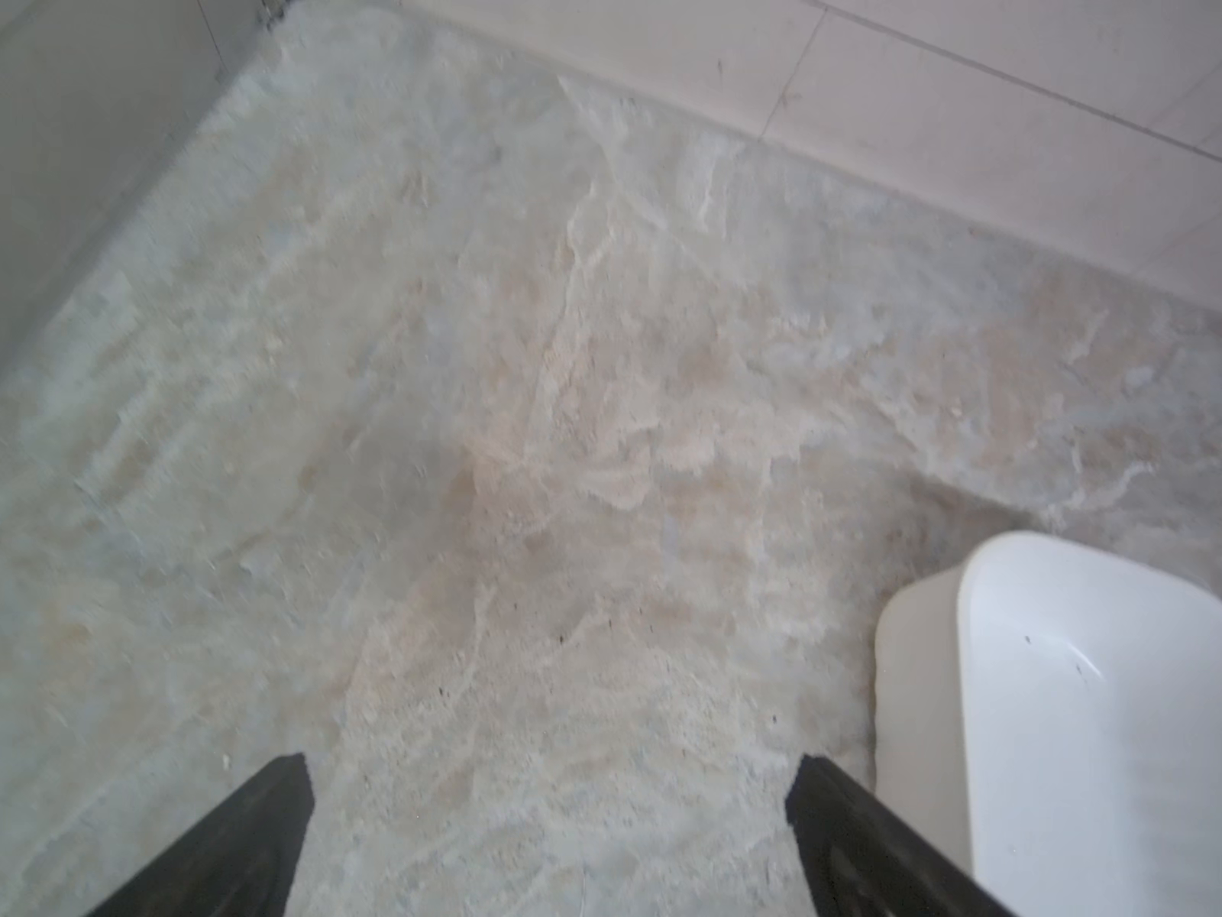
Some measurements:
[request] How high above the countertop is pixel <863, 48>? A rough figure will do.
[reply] 6 cm.
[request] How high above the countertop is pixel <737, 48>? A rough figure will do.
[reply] 4 cm.
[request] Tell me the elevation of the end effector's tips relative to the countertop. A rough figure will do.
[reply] 14 cm.
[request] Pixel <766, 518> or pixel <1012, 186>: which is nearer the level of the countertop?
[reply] Pixel <766, 518>.
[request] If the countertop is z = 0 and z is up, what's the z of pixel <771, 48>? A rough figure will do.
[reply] 4 cm.
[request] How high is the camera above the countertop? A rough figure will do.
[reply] 25 cm.
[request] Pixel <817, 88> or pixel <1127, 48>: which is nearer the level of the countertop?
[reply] Pixel <817, 88>.
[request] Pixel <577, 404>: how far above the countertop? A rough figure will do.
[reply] 0 cm.
